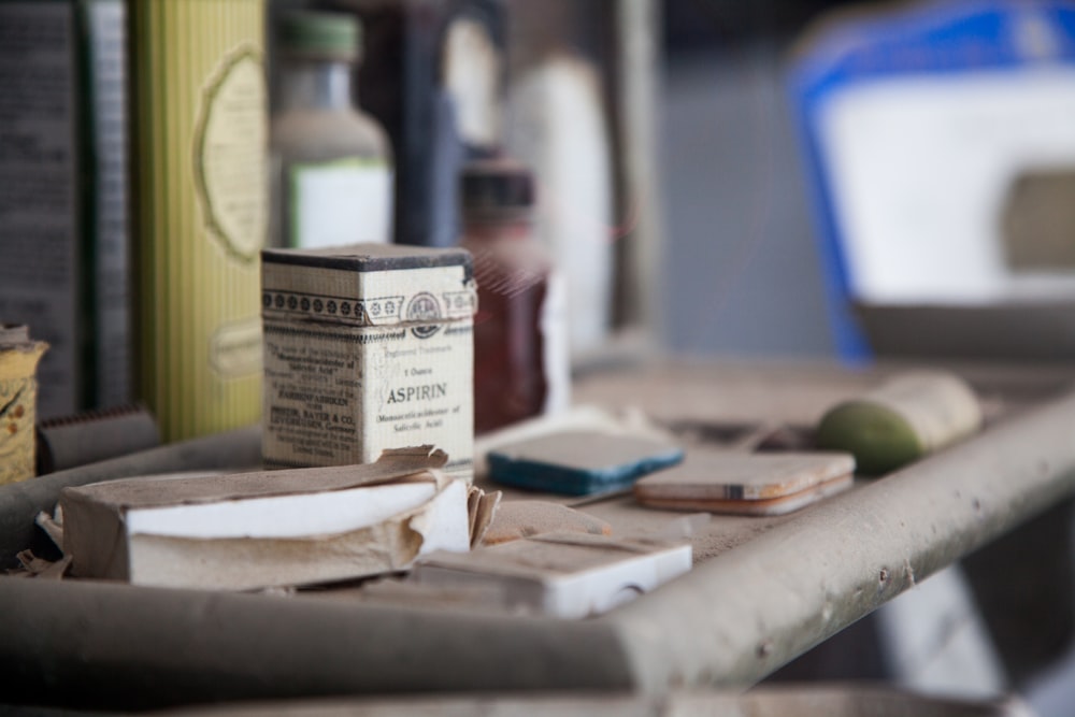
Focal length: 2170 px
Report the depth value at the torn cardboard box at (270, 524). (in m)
0.626 m.
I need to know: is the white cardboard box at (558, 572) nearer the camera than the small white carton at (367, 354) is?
Yes.
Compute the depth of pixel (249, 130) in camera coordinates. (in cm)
85.9 cm.
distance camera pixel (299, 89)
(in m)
0.902 m.
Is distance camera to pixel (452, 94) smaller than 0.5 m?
No.
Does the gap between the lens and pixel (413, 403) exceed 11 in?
Yes.
